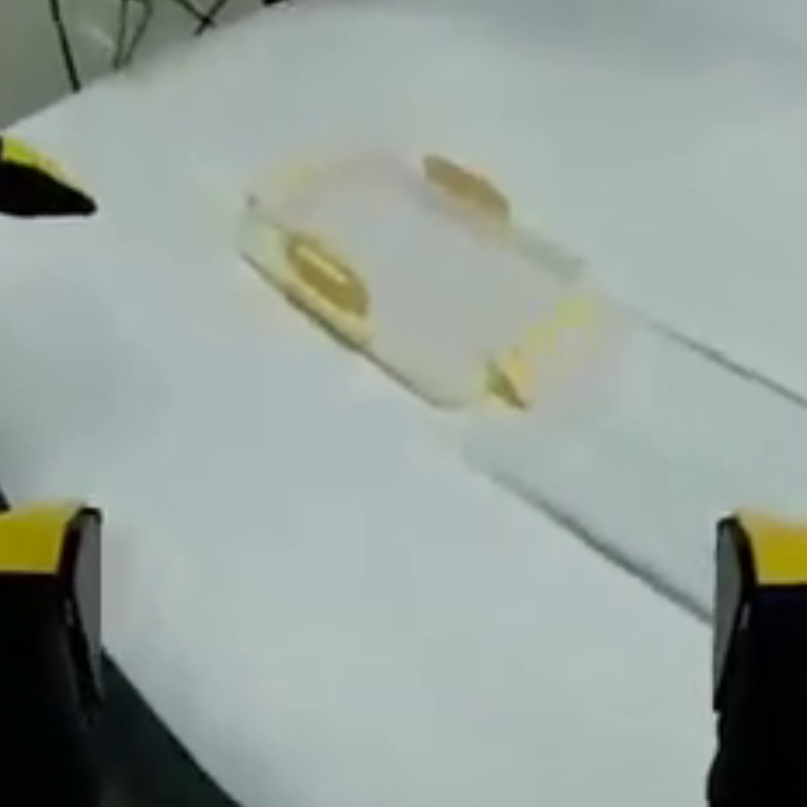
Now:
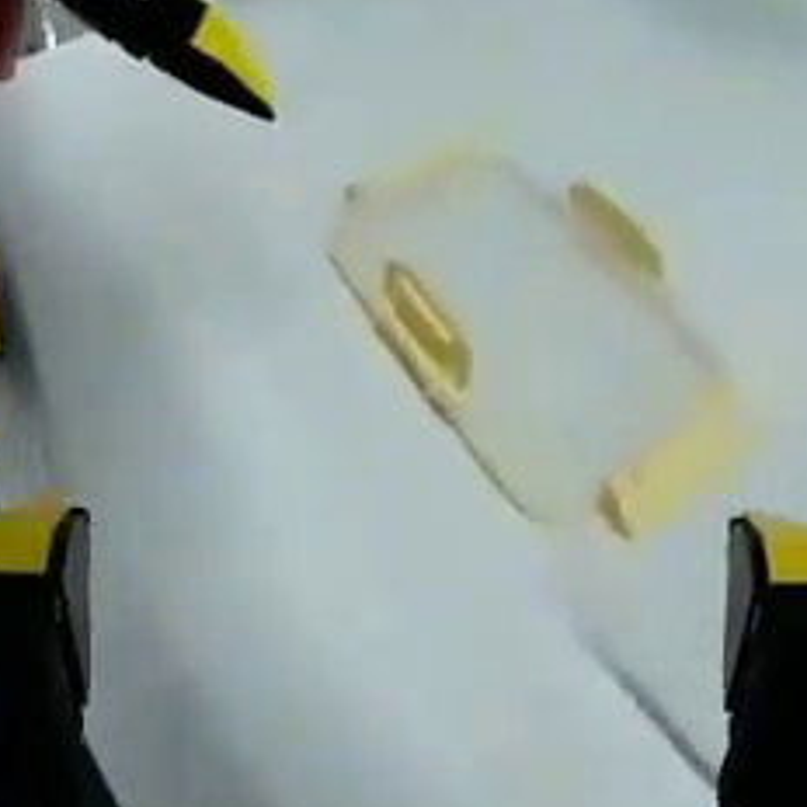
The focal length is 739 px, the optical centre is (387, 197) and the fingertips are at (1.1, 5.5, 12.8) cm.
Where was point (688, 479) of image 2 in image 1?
[565, 356]
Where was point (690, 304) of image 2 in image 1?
[538, 230]
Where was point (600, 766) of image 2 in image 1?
[537, 576]
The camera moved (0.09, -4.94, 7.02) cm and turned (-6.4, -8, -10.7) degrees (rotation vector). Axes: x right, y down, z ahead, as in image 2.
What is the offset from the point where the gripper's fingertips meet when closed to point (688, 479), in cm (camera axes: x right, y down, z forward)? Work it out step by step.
Match in image 1: (565, 356)
Lens distortion: too large to triangulate
Estimated depth: about 23.5 cm
Right of the camera: about 10.8 cm
Down from the camera: about 10.1 cm
Offset = (right, down, depth) - fingertips = (10.8, 10.1, 23.5) - (1.1, 5.5, 12.8) = (9.7, 4.6, 10.7) cm
If I closed now, would that point be between the fingertips? no
